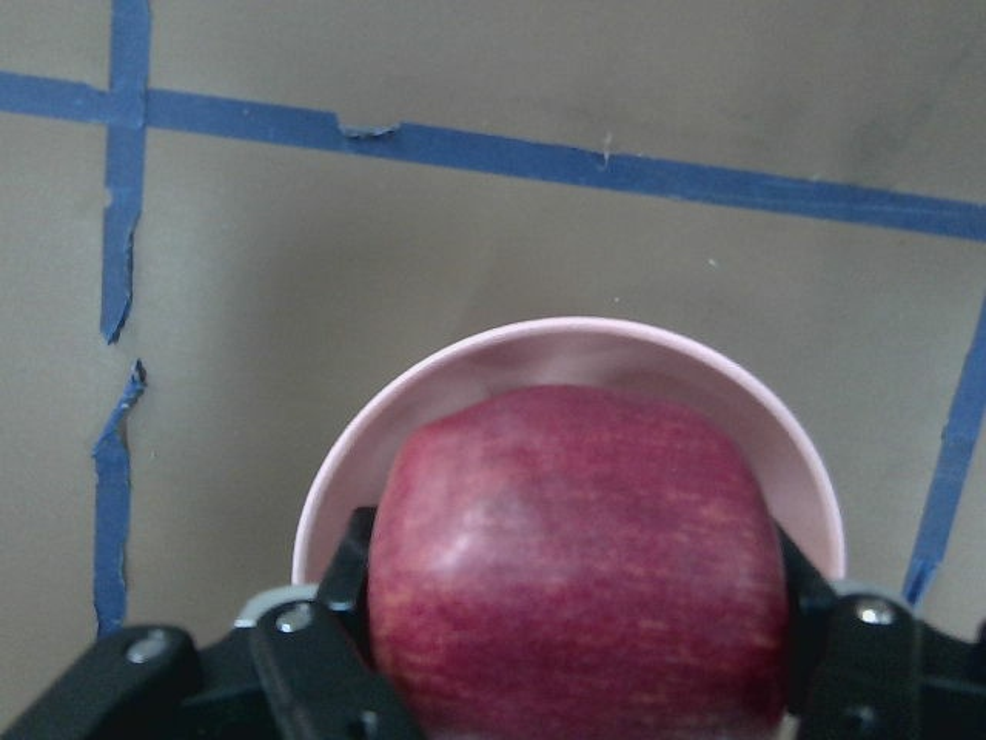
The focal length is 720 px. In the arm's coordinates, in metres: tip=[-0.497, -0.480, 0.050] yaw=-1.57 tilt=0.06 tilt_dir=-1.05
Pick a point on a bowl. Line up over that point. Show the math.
Bowl: at (583, 350)
Spot straight below the gripper: (557, 542)
Error right in the image ≈ 0.008 m
Error up in the image ≈ 0.039 m
Image right, in the arm's axes = (cos(yaw), sin(yaw)) = (cos(-1.57), sin(-1.57)) = (0.001, -1.000)
Image up, in the arm's axes = (-sin(yaw), cos(yaw)) = (1.000, 0.001)
Move = error right · image right + error up · image up = 0.008 · (0.001, -1.000) + 0.039 · (1.000, 0.001) = (0.039, -0.008) m
Goal = tip + move = (-0.497, -0.480) + (0.039, -0.008) = (-0.458, -0.488) m
Length of the move = √(0.039² + (-0.008)²) = 0.040 m
Already lined up (within 0.02 m)? 0.040 ≥ 0.02, so no
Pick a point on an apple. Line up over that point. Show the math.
Apple: at (576, 569)
Spot straight below the gripper: (557, 542)
Error right in the image ≈ -0.002 m
Error up in the image ≈ 0.015 m (measured in the arm's xy plane; from this camera angle, the point appears below the landing spot)
Image right, in the arm's axes = (cos(yaw), sin(yaw)) = (cos(-1.57), sin(-1.57)) = (0.001, -1.000)
Image up, in the arm's axes = (-sin(yaw), cos(yaw)) = (1.000, 0.001)
Move = error right · image right + error up · image up = -0.002 · (0.001, -1.000) + 0.015 · (1.000, 0.001) = (0.015, 0.002) m
Goal = tip + move = (-0.497, -0.480) + (0.015, 0.002) = (-0.482, -0.478) m
Length of the move = √(0.015² + 0.002²) = 0.015 m
Already lined up (within 0.02 m)? 0.015 < 0.02, so yes
